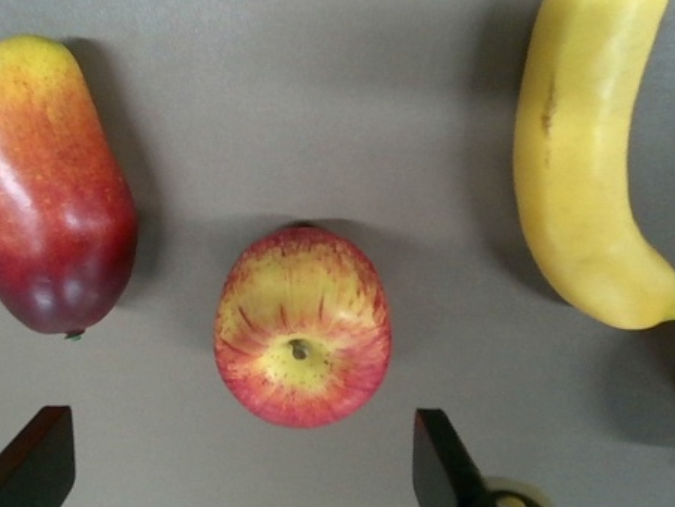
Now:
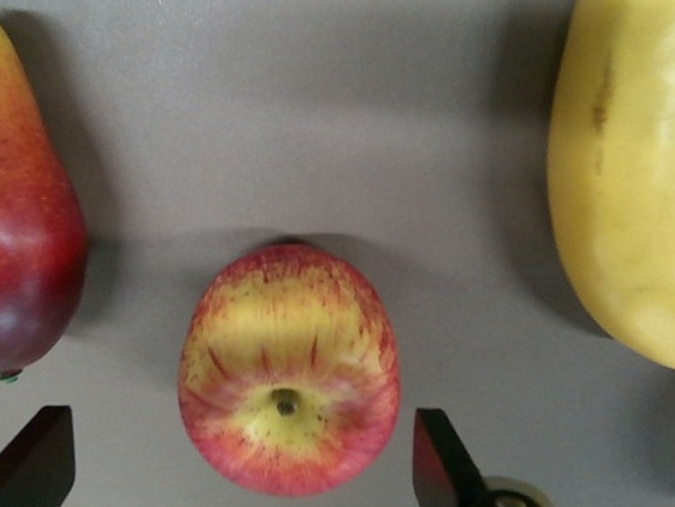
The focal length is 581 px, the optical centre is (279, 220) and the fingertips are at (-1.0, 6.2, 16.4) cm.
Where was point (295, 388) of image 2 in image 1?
[306, 338]
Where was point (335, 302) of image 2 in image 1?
[338, 271]
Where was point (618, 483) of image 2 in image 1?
[583, 432]
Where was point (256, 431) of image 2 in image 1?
[275, 373]
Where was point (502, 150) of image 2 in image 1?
[477, 144]
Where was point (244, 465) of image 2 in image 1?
[266, 401]
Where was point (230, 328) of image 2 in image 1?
[256, 291]
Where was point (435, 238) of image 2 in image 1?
[422, 220]
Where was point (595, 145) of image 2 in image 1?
[544, 145]
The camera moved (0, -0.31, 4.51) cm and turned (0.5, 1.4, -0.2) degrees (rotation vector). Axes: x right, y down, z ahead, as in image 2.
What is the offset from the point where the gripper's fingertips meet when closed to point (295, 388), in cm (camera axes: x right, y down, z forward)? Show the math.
In image 1: (306, 338)
Lens distortion: small
With the camera's turn undone = (306, 338) rotated by (-0.5, -1.4, 0.2) degrees = (291, 343)
Shift in y = 343 - 388 = -45 px
Pixels from centre = 343 - 220 = 123 px
Depth = (focal length · move down - pixels from centre · move ahead) / shift = (581 · (-0.31) - 123 · 4.51) / (-45) = (-180.11 - 554.73) / (-45) = -734.84 / (-45) = 16.3 cm
Right of the camera = (x - centre x) · depth / focal length = (295 - 279) · 16.3 / 581 = 0.4 cm
Down from the camera = (y - centre y) · depth / focal length = (388 - 220) · 16.3 / 581 = 4.7 cm
Offset = (right, down, depth) - fingertips = (0.4, 4.7, 16.3) - (-1.0, 6.2, 16.4) = (1.4, -1.5, -0.1) cm
Between the fingers? maybe
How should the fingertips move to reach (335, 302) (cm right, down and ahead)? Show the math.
In image 1: (338, 271)
Lens distortion: small
With the camera's turn undone = (338, 271) rotated by (-0.5, -1.4, 0.2) degrees = (324, 276)
Shift in y = 276 - 302 = -26 px
Pixels from centre = 276 - 220 = 56 px
Depth = (focal length · move down - pixels from centre · move ahead) / shift = (581 · (-0.31) - 56 · 4.51) / (-26) = (-180.11 - 252.56) / (-26) = -432.67 / (-26) = 16.6 cm
Right of the camera = (x - centre x) · depth / focal length = (335 - 279) · 16.6 / 581 = 1.6 cm
Down from the camera = (y - centre y) · depth / focal length = (302 - 220) · 16.6 / 581 = 2.3 cm
Offset = (right, down, depth) - fingertips = (1.6, 2.3, 16.6) - (-1.0, 6.2, 16.4) = (2.6, -3.9, 0.2) cm
Between the fingers? no
